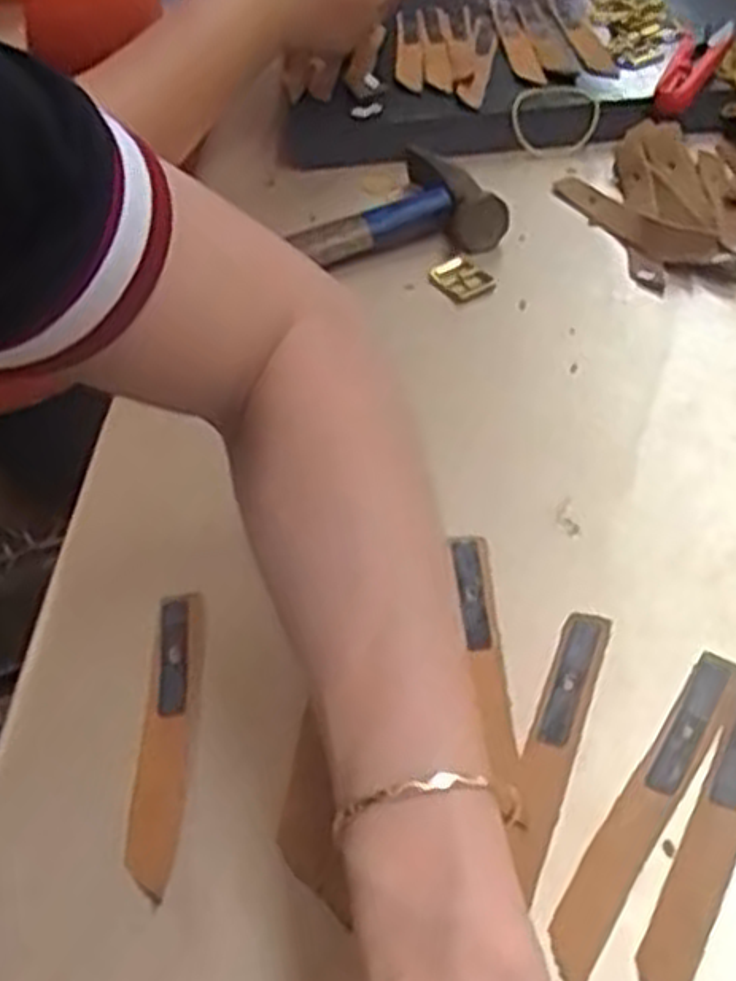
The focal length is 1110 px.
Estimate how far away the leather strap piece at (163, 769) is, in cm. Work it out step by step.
Edge pixels: (189, 594), (144, 893)
True size ≈ 10.8 cm
Size in the image = √((189 − 144)² + (893 − 594)²) = 302 px
Depth = focal length × true size / size in the image = 1110 × 10.8 / 302 = 39.7 cm
